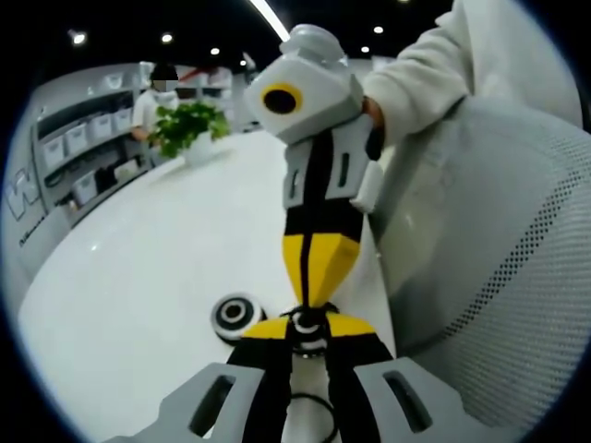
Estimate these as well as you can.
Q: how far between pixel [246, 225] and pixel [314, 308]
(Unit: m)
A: ~0.182 m.
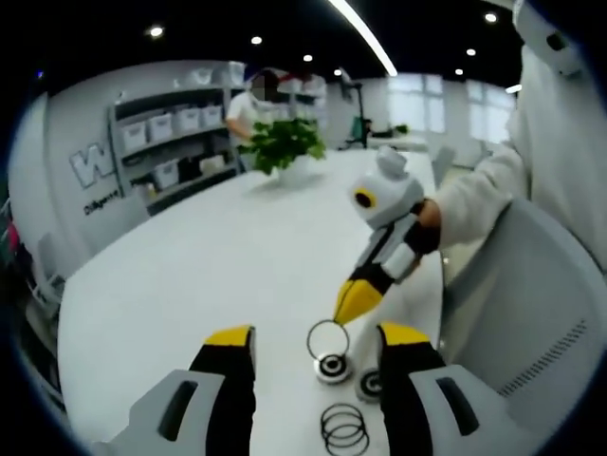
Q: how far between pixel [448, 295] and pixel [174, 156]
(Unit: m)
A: ~2.882 m.
